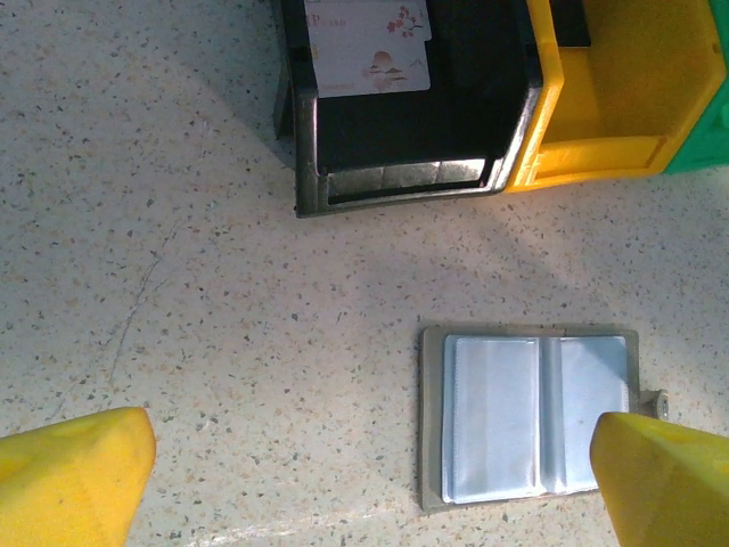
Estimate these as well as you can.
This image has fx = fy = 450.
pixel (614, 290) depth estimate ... 305 millimetres.
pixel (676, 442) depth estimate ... 75 millimetres.
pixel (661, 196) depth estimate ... 325 millimetres.
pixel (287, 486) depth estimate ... 235 millimetres.
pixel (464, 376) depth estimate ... 257 millimetres.
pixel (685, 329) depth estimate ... 318 millimetres.
